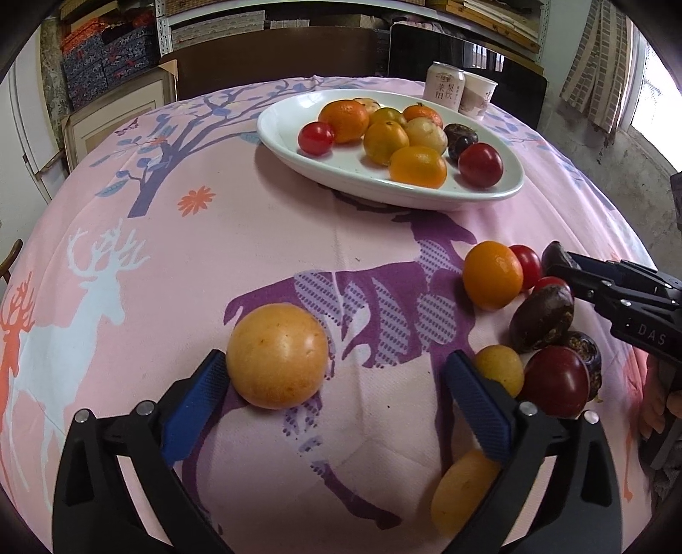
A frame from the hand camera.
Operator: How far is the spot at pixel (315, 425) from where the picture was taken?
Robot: Its depth is about 9.9 cm.
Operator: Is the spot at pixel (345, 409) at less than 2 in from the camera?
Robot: no
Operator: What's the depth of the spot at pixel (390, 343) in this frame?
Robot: About 12.3 cm from the camera.
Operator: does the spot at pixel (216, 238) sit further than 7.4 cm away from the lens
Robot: yes
